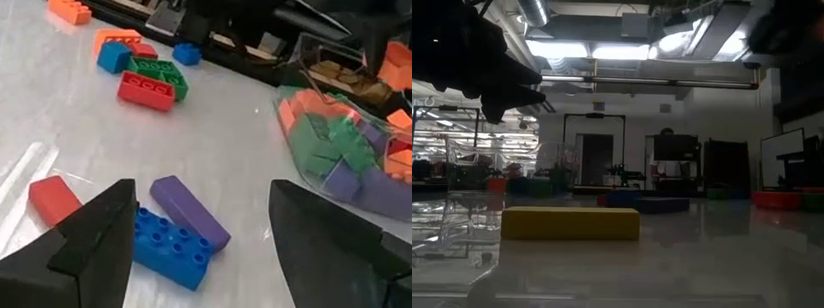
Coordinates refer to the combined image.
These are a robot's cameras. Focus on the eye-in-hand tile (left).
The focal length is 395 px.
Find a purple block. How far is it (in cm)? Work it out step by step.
Location: (189, 210)
Opposite edges: (155, 180), (223, 247)
Apparent size = sqrt((223 - 155)^2 + (247 - 180)^2) = 95 px
Actual size: about 7.8 cm
Distance from the camera = focal length * actual size / apparent size = 395 * 7.8 / 95 = 32.4 cm
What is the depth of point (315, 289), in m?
0.078
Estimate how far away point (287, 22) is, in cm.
90.1
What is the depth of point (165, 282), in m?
0.273
